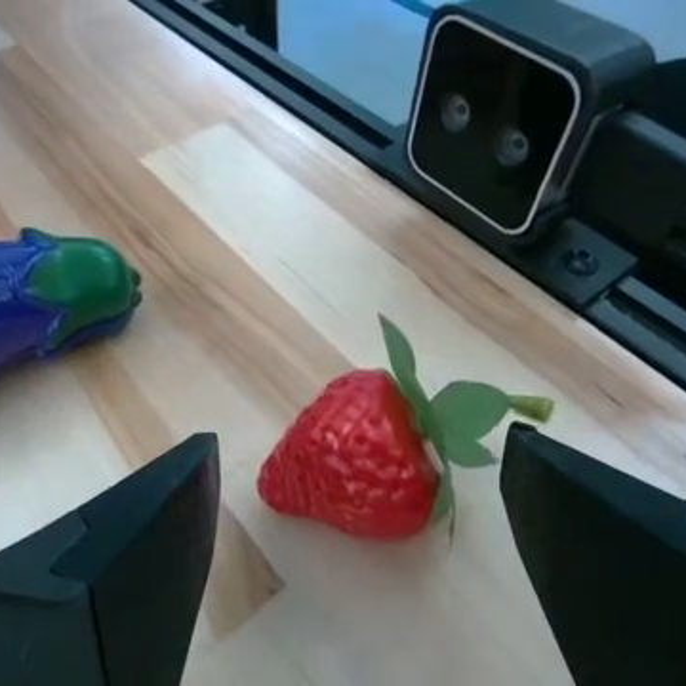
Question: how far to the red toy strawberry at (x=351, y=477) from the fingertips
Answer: 0.7 centimeters

